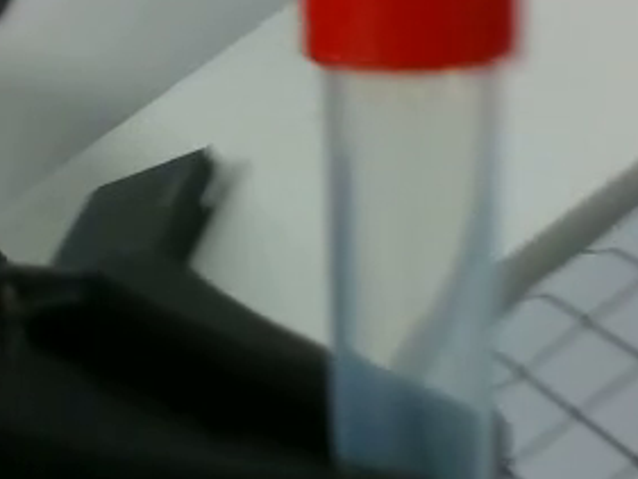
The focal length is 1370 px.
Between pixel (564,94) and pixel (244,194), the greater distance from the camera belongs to pixel (244,194).
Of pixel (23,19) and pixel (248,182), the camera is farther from pixel (23,19).
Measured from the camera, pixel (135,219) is 99.9 centimeters away.
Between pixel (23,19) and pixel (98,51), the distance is 8.1 centimeters.
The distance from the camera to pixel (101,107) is 137.7 centimeters.
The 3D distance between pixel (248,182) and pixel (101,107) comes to 41.4 centimeters.
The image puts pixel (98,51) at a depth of 135.5 centimeters.
